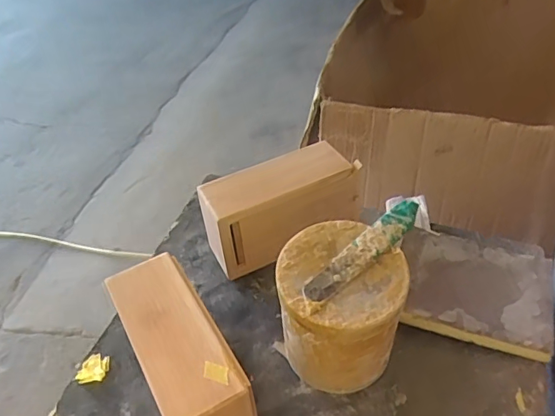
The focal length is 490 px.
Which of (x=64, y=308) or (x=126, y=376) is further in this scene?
(x=64, y=308)

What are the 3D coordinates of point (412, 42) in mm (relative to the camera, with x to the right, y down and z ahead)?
(268, -328, 969)

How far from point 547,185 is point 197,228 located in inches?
16.42

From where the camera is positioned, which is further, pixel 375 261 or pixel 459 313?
pixel 459 313

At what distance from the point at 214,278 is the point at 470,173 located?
356 millimetres

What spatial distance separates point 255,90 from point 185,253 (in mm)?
834

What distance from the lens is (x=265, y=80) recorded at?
125.0 centimetres

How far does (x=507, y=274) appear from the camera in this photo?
1.299 ft

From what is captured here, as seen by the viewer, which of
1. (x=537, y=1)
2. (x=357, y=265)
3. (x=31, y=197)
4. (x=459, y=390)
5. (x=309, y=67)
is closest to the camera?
(x=357, y=265)

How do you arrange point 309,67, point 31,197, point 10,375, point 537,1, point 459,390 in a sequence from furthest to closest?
point 309,67 > point 31,197 > point 537,1 > point 10,375 > point 459,390

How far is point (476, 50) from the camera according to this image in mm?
954

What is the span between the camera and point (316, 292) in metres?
0.30

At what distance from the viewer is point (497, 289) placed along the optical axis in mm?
386

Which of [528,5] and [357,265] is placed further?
[528,5]

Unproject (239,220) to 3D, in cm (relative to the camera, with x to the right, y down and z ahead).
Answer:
(-3.0, 1.0, 38.6)

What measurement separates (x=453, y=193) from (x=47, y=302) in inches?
27.93

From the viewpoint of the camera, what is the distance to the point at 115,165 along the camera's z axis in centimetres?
106.3

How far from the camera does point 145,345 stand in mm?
303

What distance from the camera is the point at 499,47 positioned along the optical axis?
94.0 cm

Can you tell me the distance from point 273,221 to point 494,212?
1.158 feet

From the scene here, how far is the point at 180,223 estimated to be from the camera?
0.48 metres

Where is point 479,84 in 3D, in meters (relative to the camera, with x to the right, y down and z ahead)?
(0.401, -0.246, 0.970)

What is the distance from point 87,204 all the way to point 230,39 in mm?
587
